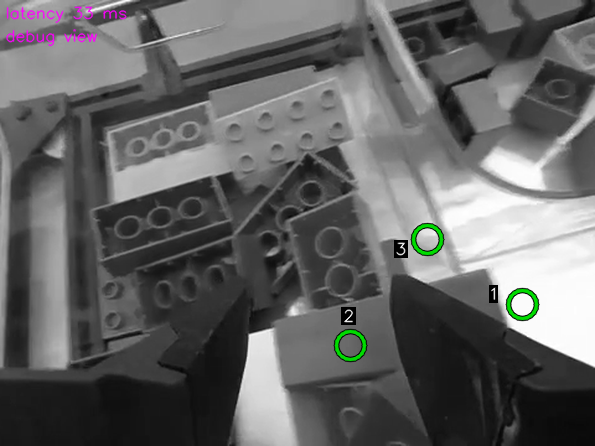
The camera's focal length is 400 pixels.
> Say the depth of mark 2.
13.3 centimetres
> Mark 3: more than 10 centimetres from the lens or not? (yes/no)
yes
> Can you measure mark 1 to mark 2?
13.0 centimetres
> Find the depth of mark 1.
21.6 centimetres
